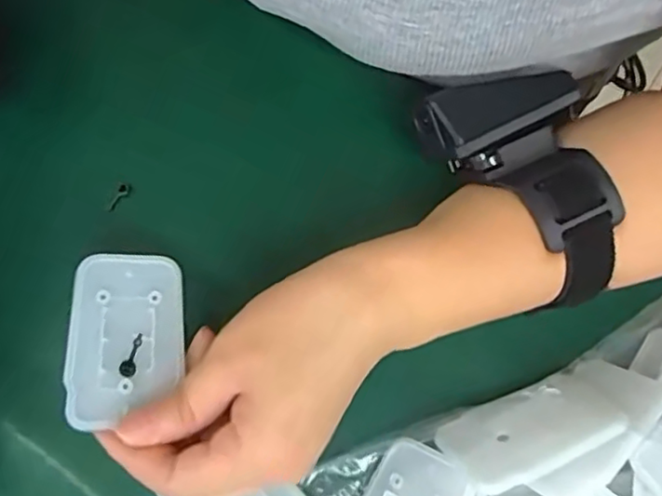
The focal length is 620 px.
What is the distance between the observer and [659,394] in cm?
26.1

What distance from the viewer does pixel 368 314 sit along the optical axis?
0.224m

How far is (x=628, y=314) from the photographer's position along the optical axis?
0.286 metres

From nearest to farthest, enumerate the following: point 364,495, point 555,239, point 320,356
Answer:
point 320,356
point 555,239
point 364,495

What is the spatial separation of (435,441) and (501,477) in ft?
0.108

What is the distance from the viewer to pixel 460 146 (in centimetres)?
25.5

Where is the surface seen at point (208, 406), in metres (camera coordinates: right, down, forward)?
(-0.047, 0.059, 0.233)

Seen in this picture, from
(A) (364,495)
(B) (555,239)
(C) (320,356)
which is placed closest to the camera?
(C) (320,356)

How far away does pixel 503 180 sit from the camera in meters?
0.258

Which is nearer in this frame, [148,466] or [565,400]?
[148,466]

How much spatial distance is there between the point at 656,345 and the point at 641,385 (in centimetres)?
2.9

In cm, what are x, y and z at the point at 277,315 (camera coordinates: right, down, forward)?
(-2.0, 2.4, 22.5)

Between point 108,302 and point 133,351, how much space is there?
0.023m

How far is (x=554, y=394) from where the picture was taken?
269 mm

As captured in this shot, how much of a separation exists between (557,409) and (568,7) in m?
0.156

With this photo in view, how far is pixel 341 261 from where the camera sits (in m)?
0.238

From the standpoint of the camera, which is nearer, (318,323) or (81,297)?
(318,323)

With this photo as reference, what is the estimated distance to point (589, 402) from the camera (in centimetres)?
26.1

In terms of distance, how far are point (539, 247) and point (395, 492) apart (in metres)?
0.117

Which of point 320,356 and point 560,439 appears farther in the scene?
point 560,439

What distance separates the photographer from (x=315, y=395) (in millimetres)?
219

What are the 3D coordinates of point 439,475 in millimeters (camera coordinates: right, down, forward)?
(43, 91, 257)

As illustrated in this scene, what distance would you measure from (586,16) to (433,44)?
0.052 metres
